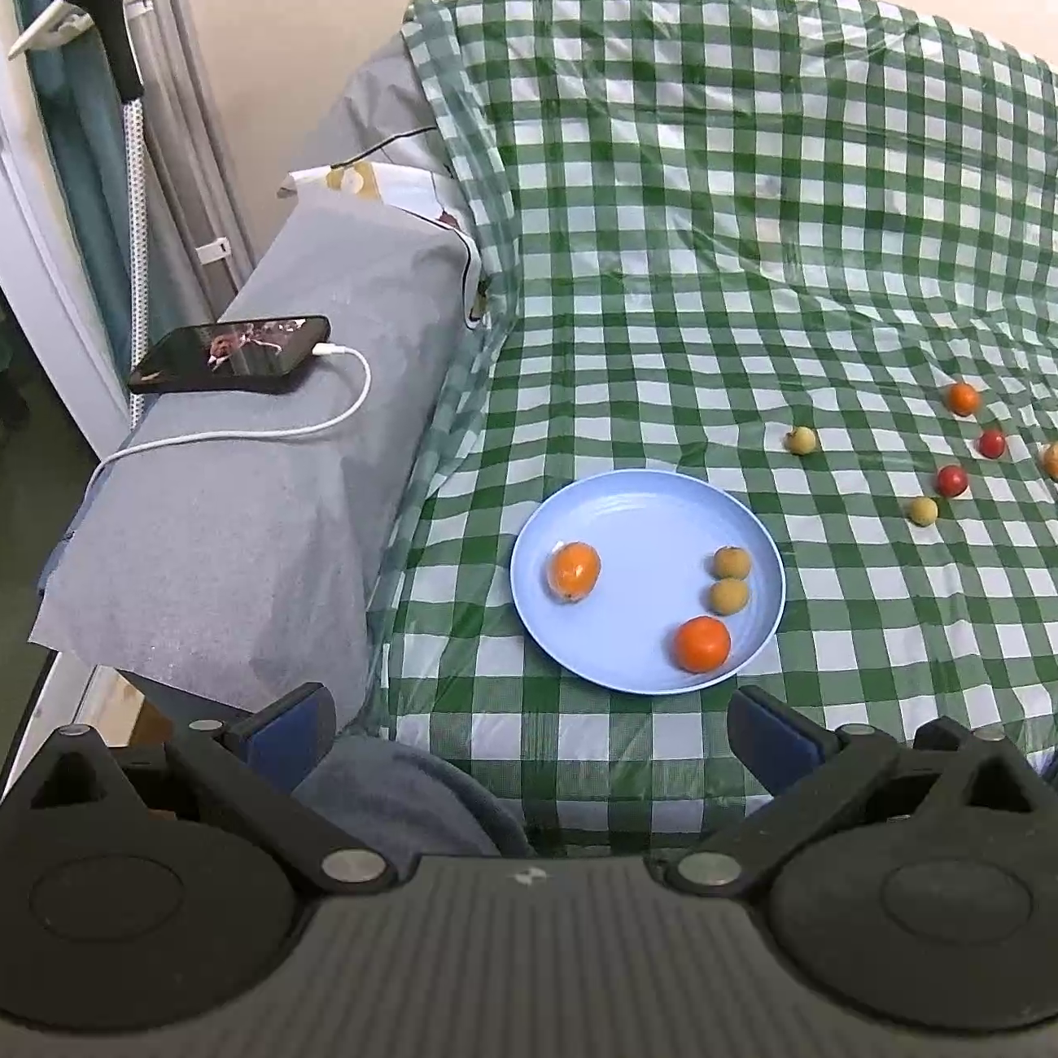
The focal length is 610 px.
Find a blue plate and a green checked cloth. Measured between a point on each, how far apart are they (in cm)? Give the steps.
Blue plate: at (657, 526), depth ≈ 46.3 cm
Green checked cloth: at (748, 218), depth ≈ 63.4 cm
Gap in the image plane ≈ 41.9 cm
Depth gap = 63.4 - 46.3 = 17.1 cm
Total distance = √(gap in the image plane² + depth gap²) = √(41.9² + 17.1²) = 45.3 cm
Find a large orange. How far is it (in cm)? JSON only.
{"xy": [703, 644], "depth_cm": 37.4}
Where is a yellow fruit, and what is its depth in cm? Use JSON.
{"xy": [730, 560], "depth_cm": 42.2}
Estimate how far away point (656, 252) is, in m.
0.663
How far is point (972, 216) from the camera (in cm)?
56.4
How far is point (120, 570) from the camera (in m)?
0.274
